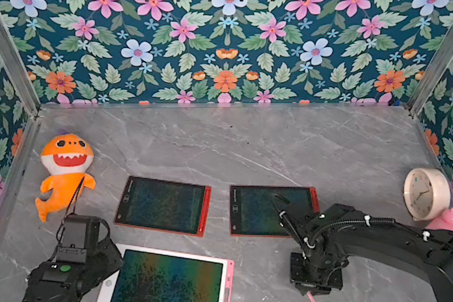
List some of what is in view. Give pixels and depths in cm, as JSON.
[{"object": "pink white writing tablet", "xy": [184, 296], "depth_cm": 86.6}]
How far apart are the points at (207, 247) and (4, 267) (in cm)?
47.0
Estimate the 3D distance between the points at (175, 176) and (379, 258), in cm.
59.9
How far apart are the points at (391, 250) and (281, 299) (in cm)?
38.6
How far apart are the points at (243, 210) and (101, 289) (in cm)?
37.5
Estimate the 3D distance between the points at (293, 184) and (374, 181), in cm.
21.7
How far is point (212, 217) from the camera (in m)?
0.991
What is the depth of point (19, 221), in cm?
98.7
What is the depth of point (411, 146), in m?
1.131
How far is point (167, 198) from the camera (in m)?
1.019
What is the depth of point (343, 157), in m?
1.113
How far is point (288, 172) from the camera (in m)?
1.076
